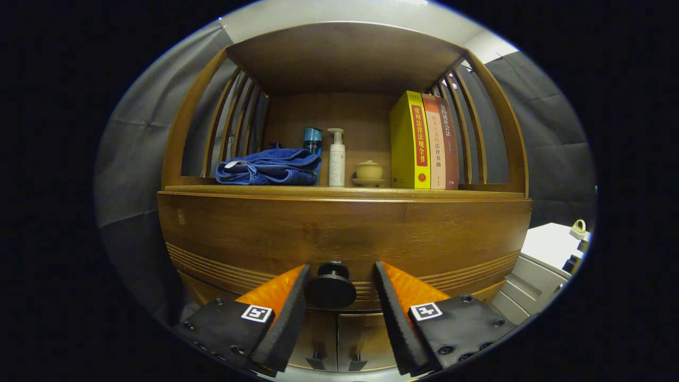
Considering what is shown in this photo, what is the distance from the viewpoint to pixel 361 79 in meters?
0.43

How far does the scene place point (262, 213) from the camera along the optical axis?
0.15 meters

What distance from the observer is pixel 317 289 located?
0.12 metres

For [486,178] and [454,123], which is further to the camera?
[454,123]

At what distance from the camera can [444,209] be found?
0.15 m

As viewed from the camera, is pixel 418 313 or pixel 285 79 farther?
pixel 285 79

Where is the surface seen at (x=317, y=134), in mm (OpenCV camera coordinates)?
(-77, -213, 474)

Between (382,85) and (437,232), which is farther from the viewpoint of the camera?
(382,85)

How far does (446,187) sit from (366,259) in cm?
31.7

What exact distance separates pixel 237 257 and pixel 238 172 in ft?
0.61

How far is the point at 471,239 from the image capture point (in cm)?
14.8

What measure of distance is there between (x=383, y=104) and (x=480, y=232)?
562 mm

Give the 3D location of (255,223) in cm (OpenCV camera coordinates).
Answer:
(-8.3, 2.8, 14.7)

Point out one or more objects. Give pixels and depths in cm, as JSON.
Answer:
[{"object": "small tan lidded pot", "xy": [369, 172], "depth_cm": 45.0}, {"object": "white pump bottle", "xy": [336, 157], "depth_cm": 48.9}, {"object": "folded blue towel", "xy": [268, 167], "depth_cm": 24.9}, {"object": "round black drawer knob", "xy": [332, 286], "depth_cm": 12.0}]

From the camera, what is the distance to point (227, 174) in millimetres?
276

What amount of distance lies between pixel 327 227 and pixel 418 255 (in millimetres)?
92

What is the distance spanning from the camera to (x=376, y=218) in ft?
0.48

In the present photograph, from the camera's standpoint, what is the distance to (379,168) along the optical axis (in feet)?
1.48
